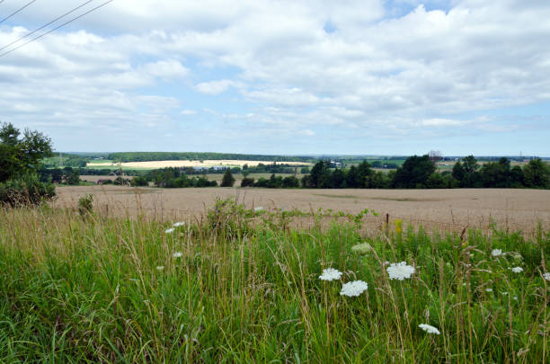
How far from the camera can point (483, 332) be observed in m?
2.21

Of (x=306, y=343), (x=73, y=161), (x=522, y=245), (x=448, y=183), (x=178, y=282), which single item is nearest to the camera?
(x=306, y=343)

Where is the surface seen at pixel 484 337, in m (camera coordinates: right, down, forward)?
(1.46, 1.08, 2.18)

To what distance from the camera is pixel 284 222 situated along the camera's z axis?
19.6 feet

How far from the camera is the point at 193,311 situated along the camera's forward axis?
2.47 m

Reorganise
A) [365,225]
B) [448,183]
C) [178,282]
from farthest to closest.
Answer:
[448,183], [365,225], [178,282]

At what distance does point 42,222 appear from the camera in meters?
5.71

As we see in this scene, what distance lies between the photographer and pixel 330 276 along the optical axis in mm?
2396

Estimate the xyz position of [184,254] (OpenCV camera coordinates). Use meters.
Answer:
(-0.96, 0.78, 3.34)

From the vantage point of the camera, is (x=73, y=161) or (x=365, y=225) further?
(x=73, y=161)

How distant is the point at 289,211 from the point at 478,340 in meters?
5.00

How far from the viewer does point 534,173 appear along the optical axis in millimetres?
44344

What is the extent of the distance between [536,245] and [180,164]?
5999cm

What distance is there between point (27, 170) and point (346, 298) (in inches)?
1066

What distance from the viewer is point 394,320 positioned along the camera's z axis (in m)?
2.34

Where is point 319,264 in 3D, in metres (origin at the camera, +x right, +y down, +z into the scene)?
(0.51, 0.95, 3.60)

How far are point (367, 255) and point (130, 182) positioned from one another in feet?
12.2

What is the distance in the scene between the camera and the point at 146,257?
127 inches

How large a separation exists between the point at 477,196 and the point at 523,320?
35116 mm

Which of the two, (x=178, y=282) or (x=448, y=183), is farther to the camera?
(x=448, y=183)

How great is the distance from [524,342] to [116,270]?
10.9ft

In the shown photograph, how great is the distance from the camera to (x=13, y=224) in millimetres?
5137

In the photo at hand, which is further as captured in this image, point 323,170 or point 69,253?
point 323,170
